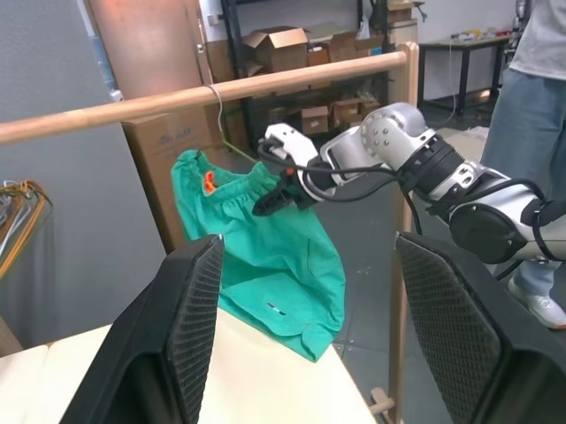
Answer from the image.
**Let me know the depth of the spot at <454, 357>. Reply in plain English.**
Close to 7.4 cm.

**What distance separates the shorts at <265, 256> from the camera? Reply in plain English.**
That's 52.1 cm.

**At what distance from the camera does the wooden rail at <202, 94> appear? Reply in plain English.**
The camera is 39.6 cm from the wooden rail at <202, 94>.

